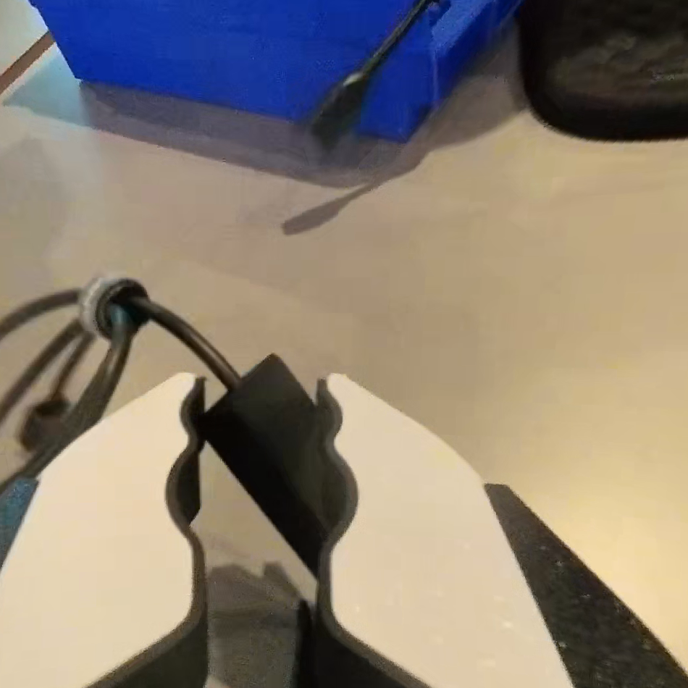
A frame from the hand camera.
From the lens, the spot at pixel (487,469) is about 22 centimeters away.
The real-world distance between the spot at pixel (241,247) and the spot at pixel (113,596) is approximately 25 centimeters.
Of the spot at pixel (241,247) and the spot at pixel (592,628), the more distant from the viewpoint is the spot at pixel (241,247).
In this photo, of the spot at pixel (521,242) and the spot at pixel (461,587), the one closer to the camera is the spot at pixel (461,587).
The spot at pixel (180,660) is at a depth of 6 centimeters.
